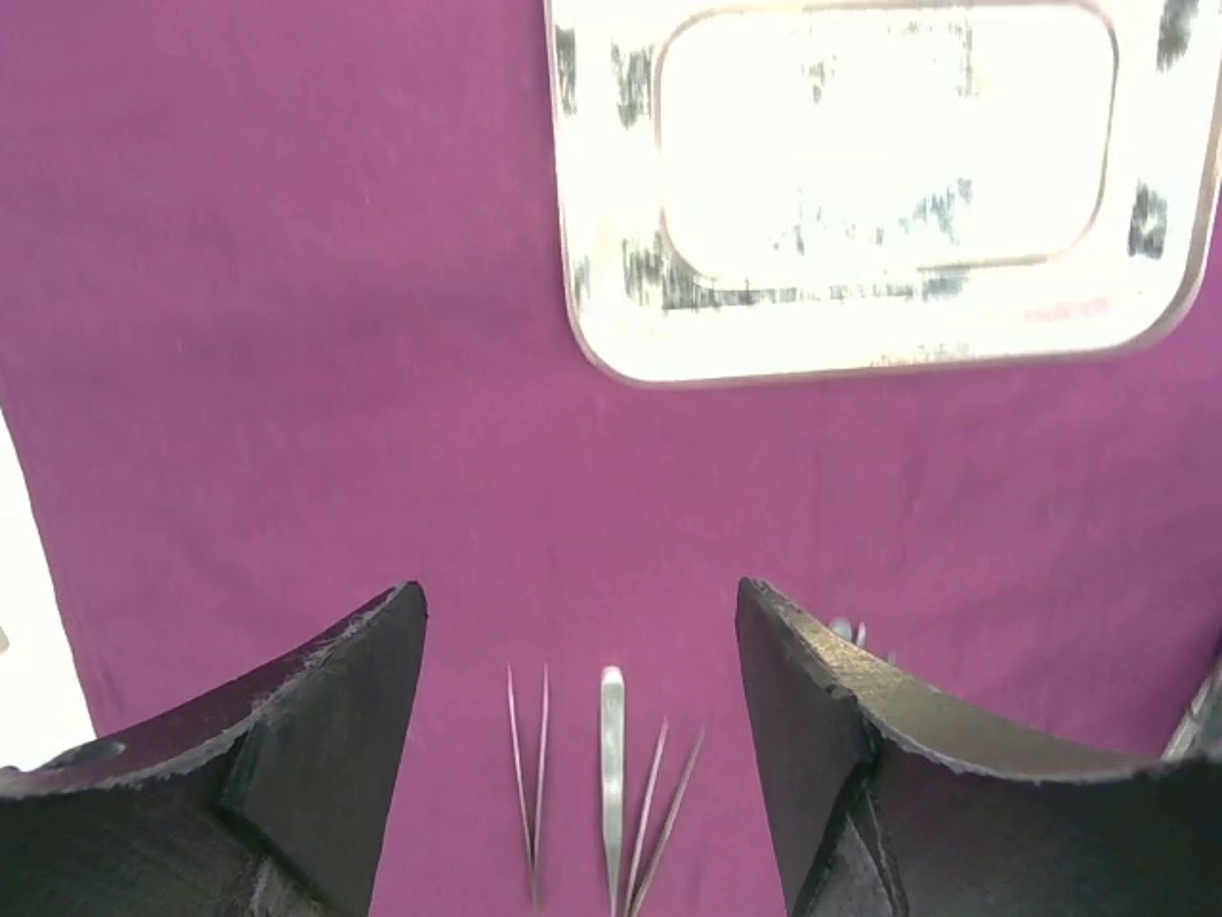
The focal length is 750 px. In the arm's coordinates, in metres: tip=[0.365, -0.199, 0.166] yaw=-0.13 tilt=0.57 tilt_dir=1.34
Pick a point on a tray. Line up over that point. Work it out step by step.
Tray: at (592, 325)
Going straight down, the gripper lands at: (574, 425)
Gap right in the picture ≈ 0.007 m
Gap up in the picture ≈ 0.038 m
Picture right, in the arm's axes = (cos(yaw), sin(yaw)) = (cos(-0.13), sin(-0.13)) = (0.992, -0.130)
Picture up, in the arm's axes = (-sin(yaw), cos(yaw)) = (0.130, 0.992)
Move = gap right × picture right + gap up × picture up = 0.007 × (0.992, -0.130) + 0.038 × (0.130, 0.992) = (0.012, 0.037) m
New position = tip + move = (0.365, -0.199) + (0.012, 0.037) = (0.377, -0.162) m
Distance to move = √(0.012² + 0.037²) = 0.039 m
Lined up already (within 0.02 m)? 0.039 ≥ 0.02, so no
